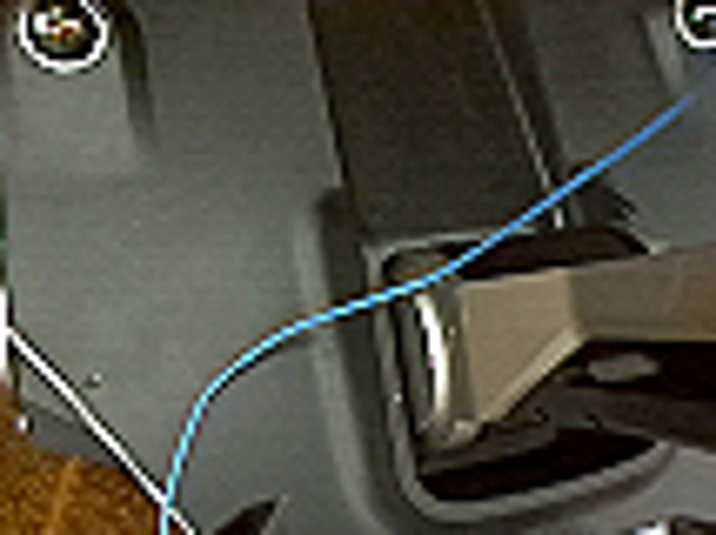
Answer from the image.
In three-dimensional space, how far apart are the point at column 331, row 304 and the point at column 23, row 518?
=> Roughly 46.2 centimetres.
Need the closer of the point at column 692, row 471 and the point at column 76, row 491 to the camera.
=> The point at column 692, row 471.
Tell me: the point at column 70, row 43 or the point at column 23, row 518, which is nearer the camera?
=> The point at column 70, row 43.
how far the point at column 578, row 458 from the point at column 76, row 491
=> Roughly 51.5 centimetres.
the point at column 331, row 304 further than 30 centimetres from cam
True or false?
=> True.
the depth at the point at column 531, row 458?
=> Roughly 42.7 centimetres.
